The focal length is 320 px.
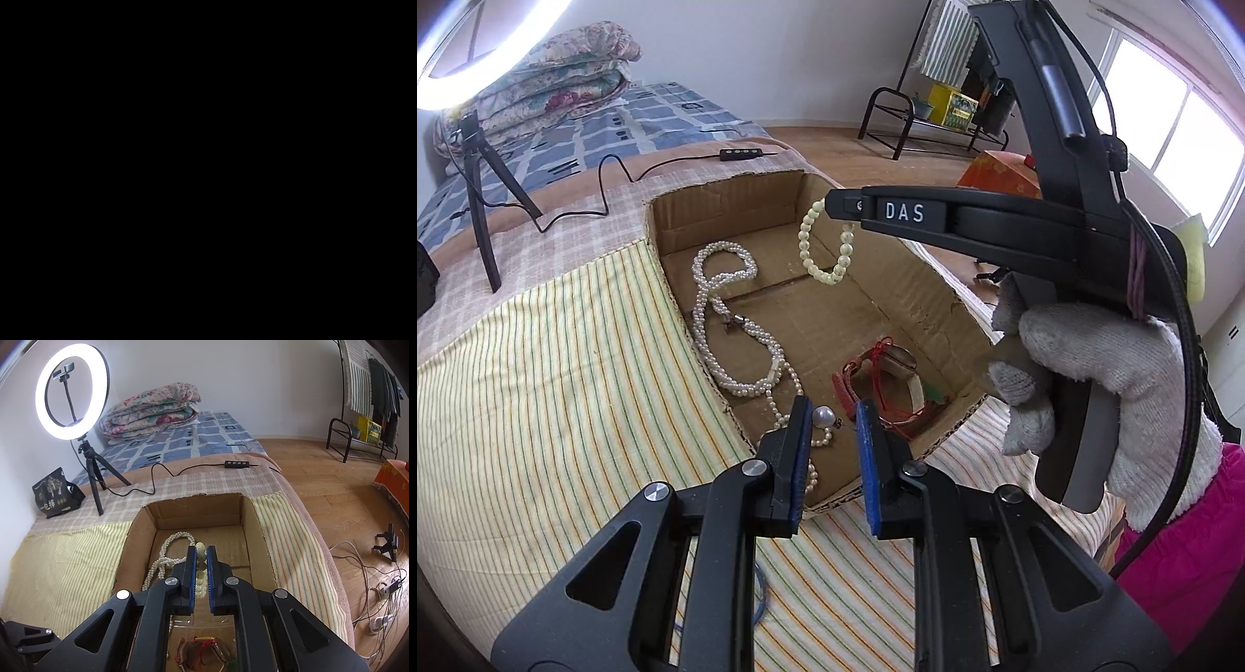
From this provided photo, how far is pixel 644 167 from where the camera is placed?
36.0 centimetres

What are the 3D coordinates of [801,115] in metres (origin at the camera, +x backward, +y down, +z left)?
(-1.556, -1.231, 0.177)

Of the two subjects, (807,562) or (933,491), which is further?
(807,562)

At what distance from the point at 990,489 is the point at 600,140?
84.5 centimetres

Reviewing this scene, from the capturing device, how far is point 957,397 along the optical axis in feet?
0.730

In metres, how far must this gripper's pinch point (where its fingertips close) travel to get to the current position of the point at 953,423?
0.071

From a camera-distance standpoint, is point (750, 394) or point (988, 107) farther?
point (988, 107)

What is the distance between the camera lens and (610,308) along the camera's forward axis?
0.208 m

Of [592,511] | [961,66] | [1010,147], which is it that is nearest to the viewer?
[592,511]

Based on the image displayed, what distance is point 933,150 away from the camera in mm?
1892

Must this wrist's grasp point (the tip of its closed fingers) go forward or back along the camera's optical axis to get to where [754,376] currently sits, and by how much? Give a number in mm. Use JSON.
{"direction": "forward", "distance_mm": 72}

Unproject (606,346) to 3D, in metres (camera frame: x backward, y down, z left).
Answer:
(-0.187, 0.015, 0.162)

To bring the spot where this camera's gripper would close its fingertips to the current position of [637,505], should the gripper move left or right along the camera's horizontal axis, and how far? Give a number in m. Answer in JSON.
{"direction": "left", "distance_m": 0.046}

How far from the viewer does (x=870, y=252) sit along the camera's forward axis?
0.870 ft

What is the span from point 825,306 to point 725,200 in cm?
13.1

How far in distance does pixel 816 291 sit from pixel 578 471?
22.6 cm

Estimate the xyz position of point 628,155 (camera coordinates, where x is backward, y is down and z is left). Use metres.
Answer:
(-0.413, -0.299, 0.357)

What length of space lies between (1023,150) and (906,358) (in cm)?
293.6

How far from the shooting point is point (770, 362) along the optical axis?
0.697 feet

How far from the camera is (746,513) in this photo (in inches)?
2.42

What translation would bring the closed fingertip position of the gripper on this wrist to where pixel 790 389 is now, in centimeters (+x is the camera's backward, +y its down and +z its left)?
(-7.0, 0.6, 2.7)

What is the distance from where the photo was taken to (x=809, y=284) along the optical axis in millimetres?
270

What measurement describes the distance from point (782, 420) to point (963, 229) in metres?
0.149

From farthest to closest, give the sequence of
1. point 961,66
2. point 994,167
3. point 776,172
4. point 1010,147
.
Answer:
point 1010,147
point 961,66
point 994,167
point 776,172

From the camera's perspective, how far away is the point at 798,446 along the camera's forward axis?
8.7 centimetres

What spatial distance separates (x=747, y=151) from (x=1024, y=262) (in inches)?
18.66

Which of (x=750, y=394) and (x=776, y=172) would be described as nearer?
(x=750, y=394)
